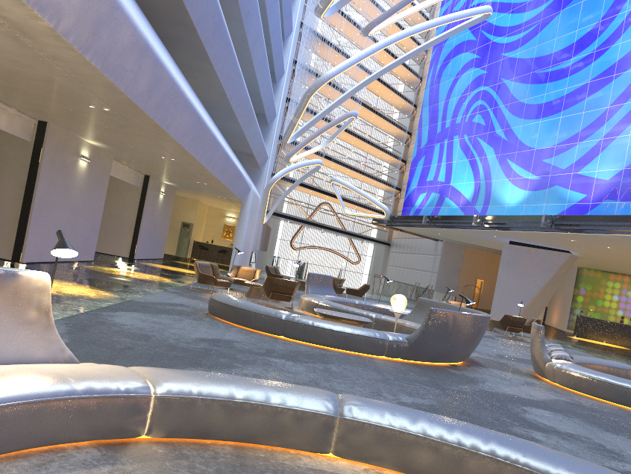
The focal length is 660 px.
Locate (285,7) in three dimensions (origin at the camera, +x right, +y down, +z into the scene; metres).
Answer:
(-1.58, -11.92, 34.63)

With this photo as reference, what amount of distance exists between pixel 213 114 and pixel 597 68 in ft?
52.6

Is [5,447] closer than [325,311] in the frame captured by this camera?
Yes

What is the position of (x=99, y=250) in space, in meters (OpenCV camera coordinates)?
(-8.70, 0.54, 26.46)

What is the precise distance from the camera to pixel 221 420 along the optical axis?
4606mm

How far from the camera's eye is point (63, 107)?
13.2m

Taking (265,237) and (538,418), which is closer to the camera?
(538,418)

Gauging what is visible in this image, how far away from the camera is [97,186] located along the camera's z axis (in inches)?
793

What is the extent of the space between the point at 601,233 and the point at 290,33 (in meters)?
22.8

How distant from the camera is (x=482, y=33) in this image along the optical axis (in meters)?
36.5

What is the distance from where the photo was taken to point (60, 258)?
59.3 ft

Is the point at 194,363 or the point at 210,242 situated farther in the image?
the point at 210,242

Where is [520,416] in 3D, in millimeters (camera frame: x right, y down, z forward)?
(2520, 2197, 8120)

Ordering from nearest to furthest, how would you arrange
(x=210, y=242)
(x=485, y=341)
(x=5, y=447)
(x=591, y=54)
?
(x=5, y=447)
(x=485, y=341)
(x=591, y=54)
(x=210, y=242)

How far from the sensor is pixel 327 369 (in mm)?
8775

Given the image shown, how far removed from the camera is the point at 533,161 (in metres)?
30.0

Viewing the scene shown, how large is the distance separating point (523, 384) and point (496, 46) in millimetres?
27476

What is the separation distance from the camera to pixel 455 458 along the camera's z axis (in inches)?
180

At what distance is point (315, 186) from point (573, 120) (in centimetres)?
2370

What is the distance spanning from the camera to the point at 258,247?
44.8 meters

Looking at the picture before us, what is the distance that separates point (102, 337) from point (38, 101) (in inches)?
279

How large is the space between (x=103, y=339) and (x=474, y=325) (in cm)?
660

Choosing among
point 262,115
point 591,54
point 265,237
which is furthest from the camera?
point 265,237
